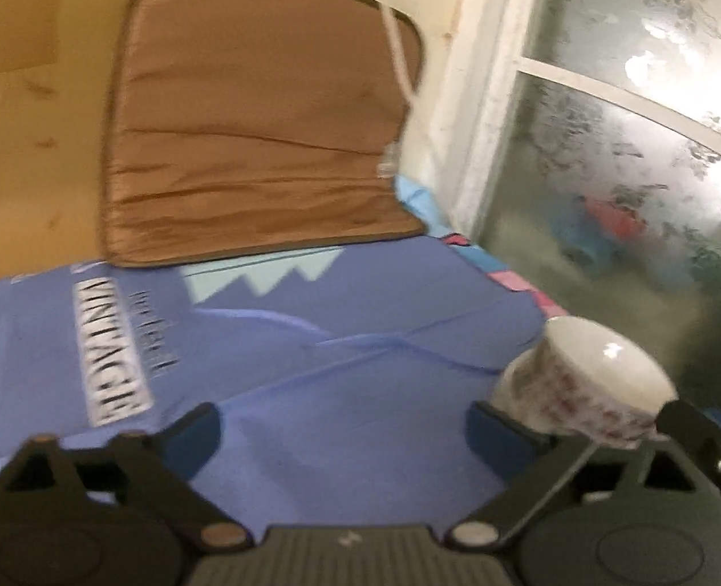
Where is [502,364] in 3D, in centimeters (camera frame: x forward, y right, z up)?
(29.6, 10.4, -5.2)

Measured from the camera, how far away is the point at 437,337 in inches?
11.88

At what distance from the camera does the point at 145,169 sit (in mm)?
378

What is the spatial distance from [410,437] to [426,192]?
44.7cm

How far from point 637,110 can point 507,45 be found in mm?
208

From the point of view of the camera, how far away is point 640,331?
0.464 metres

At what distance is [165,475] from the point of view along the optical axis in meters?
0.073

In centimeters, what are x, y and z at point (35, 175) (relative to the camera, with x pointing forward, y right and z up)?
(31.9, -32.2, 12.1)

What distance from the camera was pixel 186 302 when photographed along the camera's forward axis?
1.003 feet

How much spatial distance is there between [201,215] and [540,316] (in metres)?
0.349

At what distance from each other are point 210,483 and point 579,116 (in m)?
0.554

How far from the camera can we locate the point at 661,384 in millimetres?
203

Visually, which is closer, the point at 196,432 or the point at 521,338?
the point at 196,432

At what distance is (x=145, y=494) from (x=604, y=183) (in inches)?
21.81

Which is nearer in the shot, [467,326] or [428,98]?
[467,326]

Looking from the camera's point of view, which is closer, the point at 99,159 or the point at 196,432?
the point at 196,432

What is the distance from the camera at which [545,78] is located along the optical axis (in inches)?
19.12

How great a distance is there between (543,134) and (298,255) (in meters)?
0.376

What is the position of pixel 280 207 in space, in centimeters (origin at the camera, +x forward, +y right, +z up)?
(46.5, -9.0, 9.6)

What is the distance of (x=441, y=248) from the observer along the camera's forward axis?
0.463 meters

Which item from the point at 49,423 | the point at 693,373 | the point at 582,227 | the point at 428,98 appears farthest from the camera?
the point at 428,98

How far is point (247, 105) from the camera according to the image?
40.4cm

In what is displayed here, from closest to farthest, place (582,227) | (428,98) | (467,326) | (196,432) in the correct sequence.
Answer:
(196,432) < (467,326) < (582,227) < (428,98)
